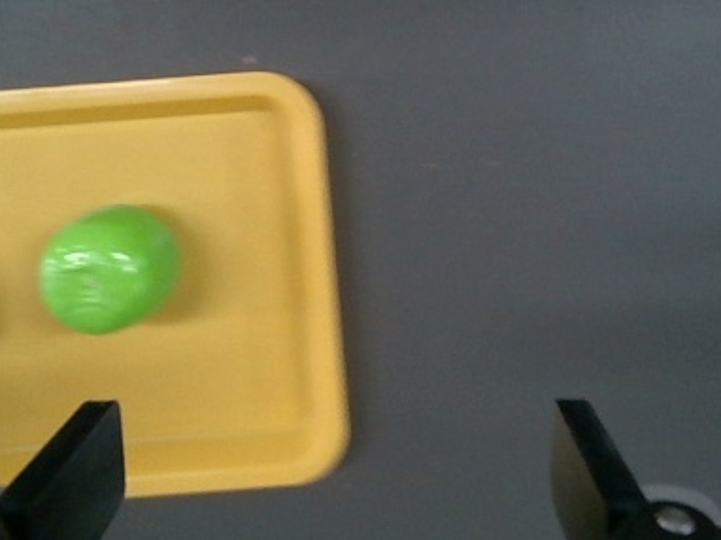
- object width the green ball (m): 0.079
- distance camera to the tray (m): 0.474
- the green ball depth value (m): 0.409
